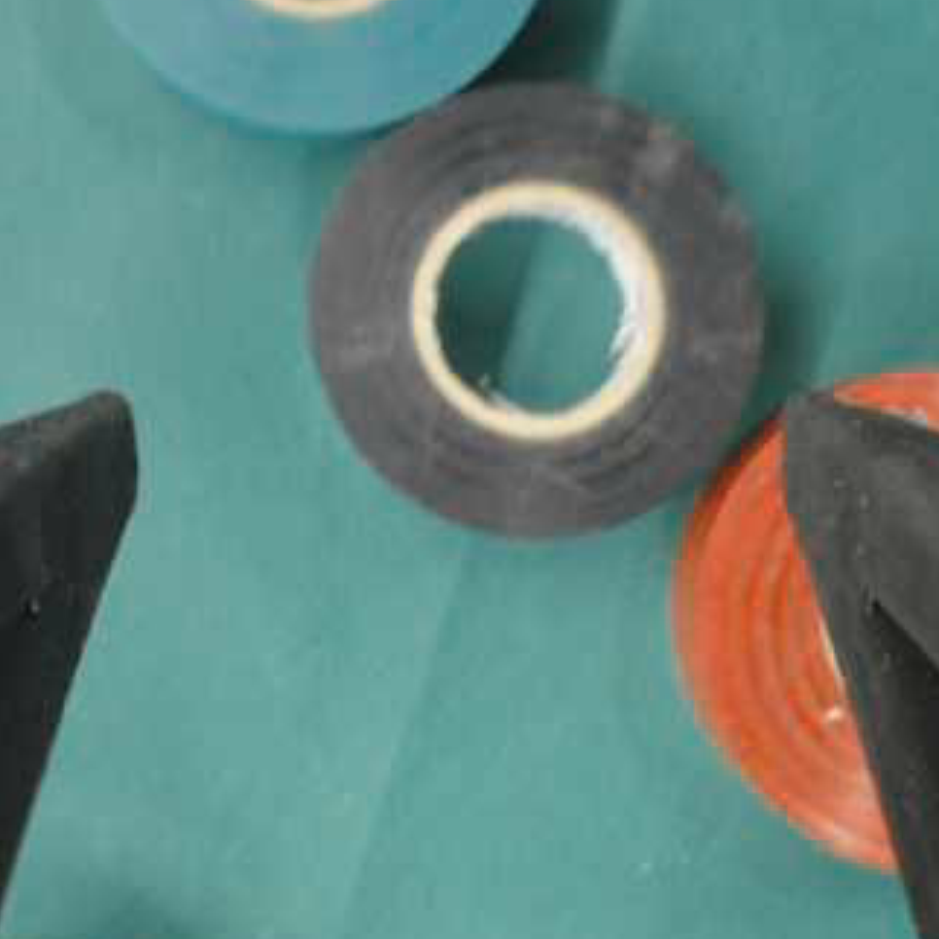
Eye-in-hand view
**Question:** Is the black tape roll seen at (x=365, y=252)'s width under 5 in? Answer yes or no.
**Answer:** Yes.

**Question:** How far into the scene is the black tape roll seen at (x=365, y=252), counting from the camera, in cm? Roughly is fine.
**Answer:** The black tape roll seen at (x=365, y=252) sits 26 cm from the camera.

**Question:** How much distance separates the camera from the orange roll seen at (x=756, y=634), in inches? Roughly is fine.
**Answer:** The estimated depth of the orange roll seen at (x=756, y=634) from the camera is 11 in.

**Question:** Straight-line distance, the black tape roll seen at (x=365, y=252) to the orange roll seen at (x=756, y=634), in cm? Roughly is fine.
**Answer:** Between the black tape roll seen at (x=365, y=252) and the orange roll seen at (x=756, y=634), the distance is 8 cm.

